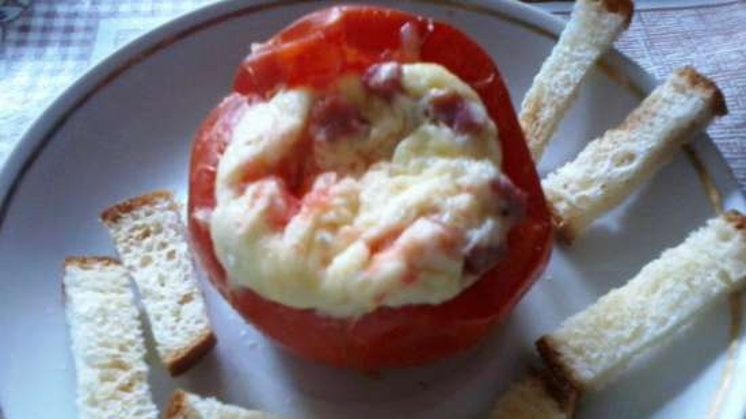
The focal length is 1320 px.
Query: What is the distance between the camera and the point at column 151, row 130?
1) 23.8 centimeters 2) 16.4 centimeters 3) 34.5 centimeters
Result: 3) 34.5 centimeters
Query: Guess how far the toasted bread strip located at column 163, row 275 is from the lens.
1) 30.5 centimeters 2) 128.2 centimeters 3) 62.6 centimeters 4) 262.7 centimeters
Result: 1) 30.5 centimeters
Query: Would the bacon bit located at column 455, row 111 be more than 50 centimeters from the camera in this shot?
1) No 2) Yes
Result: 1) No
